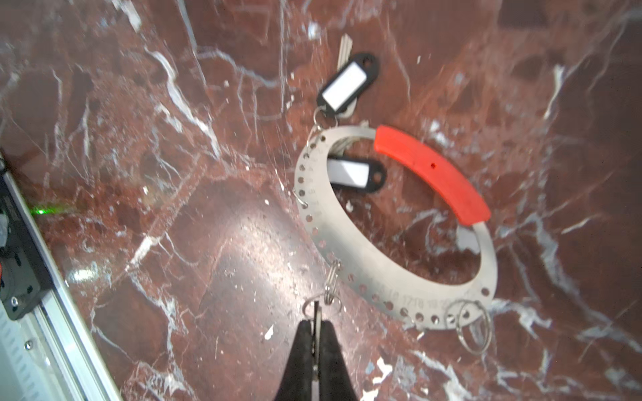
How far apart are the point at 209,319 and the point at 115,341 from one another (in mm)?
118

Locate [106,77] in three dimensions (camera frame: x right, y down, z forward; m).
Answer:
(-0.204, -0.116, 0.223)

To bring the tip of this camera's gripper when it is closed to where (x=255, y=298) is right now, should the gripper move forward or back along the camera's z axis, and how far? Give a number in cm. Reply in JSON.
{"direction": "forward", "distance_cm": 8.8}

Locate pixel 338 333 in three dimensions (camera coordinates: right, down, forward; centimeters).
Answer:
(1.9, 8.9, 16.5)

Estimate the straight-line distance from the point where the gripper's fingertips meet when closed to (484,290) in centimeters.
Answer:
10.2

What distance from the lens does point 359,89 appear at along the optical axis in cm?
15.5

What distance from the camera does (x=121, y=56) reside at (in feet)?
0.712

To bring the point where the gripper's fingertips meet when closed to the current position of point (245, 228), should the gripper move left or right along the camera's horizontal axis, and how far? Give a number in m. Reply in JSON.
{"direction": "left", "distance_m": 0.053}

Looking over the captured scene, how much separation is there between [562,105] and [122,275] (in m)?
0.361

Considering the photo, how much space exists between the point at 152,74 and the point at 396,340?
0.289m

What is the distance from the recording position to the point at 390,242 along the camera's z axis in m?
0.154

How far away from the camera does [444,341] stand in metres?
0.146

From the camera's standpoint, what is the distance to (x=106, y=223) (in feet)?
0.742

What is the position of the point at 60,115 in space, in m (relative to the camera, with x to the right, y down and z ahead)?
(-0.270, -0.088, 0.242)

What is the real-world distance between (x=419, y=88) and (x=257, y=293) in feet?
0.601

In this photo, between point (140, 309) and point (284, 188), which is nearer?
point (284, 188)

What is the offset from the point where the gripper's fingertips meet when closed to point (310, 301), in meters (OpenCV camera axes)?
(-0.001, 0.020, 0.076)

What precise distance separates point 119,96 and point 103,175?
75 millimetres

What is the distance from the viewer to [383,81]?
0.154 meters

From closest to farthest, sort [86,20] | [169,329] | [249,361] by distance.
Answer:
[249,361] < [169,329] < [86,20]

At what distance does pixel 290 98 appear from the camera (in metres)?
0.172

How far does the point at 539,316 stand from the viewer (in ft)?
0.436

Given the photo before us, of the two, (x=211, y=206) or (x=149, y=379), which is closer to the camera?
(x=211, y=206)

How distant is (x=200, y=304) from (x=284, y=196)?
0.387ft

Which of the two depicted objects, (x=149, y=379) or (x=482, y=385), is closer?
(x=482, y=385)

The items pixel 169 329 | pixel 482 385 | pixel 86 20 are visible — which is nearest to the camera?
pixel 482 385

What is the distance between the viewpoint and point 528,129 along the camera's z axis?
0.133 metres
